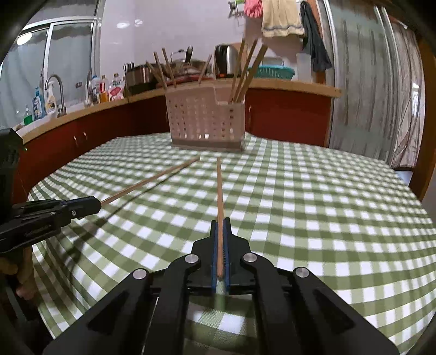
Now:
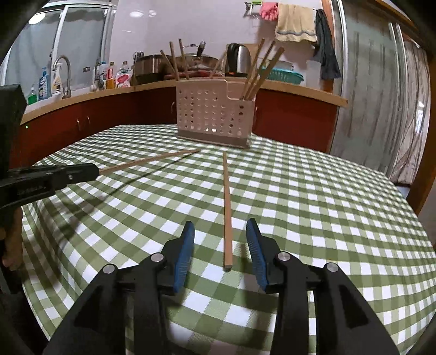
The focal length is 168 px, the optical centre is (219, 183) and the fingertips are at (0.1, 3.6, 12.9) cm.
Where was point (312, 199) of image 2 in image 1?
[308, 198]
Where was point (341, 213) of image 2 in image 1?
[339, 210]
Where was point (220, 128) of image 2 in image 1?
[212, 133]
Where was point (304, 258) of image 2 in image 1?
[298, 262]
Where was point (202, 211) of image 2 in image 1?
[195, 222]
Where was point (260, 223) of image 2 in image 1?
[254, 230]
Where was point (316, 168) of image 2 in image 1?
[313, 165]
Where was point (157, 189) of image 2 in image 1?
[152, 204]
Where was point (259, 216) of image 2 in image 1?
[253, 222]
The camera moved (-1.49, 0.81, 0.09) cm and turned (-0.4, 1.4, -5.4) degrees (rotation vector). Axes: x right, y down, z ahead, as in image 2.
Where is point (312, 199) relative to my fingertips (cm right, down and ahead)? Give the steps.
Match in image 1: (308, 198)
Lens distortion: too large to triangulate
Depth by eye ≈ 20.2 cm
Right of the camera ≈ 12.7 cm
Down from the camera ≈ 2.1 cm
Offset = (right, down, depth) - fingertips = (12.7, 2.1, 20.2) - (0.1, 3.6, 12.9) = (12.6, -1.5, 7.3) cm
If I closed now, would that point be between the fingertips? no
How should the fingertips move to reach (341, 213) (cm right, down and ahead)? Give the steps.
Match in image 1: (339, 210)
Lens distortion: too large to triangulate
Depth by eye ≈ 17.6 cm
Right of the camera ≈ 16.1 cm
Down from the camera ≈ 3.9 cm
Offset = (right, down, depth) - fingertips = (16.1, 3.9, 17.6) - (0.1, 3.6, 12.9) = (16.0, 0.3, 4.7) cm
If I closed now, would that point be between the fingertips? no
